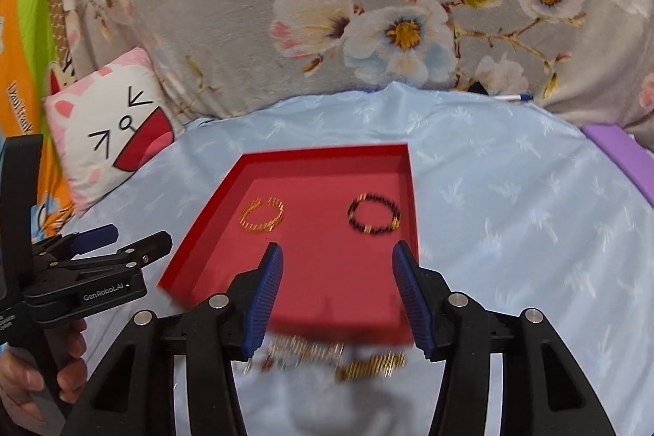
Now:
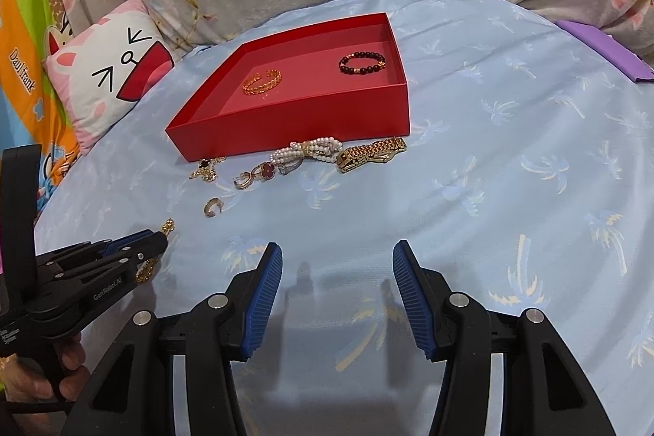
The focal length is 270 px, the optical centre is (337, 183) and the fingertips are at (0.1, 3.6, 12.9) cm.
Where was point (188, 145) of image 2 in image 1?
[179, 293]
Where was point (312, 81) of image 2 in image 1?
[317, 232]
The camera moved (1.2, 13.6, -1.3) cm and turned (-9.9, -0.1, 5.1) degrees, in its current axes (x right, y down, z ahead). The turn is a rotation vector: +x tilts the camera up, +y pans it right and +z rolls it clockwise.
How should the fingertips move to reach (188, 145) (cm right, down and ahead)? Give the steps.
Same point in image 1: (179, 293)
Lens distortion: too large to triangulate
Depth by eye ~ 24.9 cm
Right of the camera ~ -15.6 cm
Down from the camera ~ -4.0 cm
From the fingertips = (right, down, depth) - fingertips = (-15.6, -4.0, 24.9) - (0.1, 3.6, 12.9) = (-15.7, -7.6, 12.0) cm
Between the fingers? no
